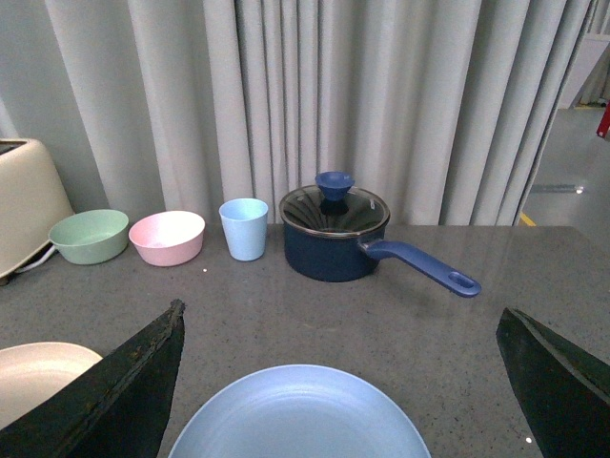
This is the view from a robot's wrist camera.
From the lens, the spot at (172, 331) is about 0.090 m away.
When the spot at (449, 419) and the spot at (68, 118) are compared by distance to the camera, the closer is the spot at (449, 419).
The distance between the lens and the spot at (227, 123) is 0.611 m.
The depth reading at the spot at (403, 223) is 0.746 m.
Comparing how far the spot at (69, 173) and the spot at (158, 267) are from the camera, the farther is the spot at (69, 173).
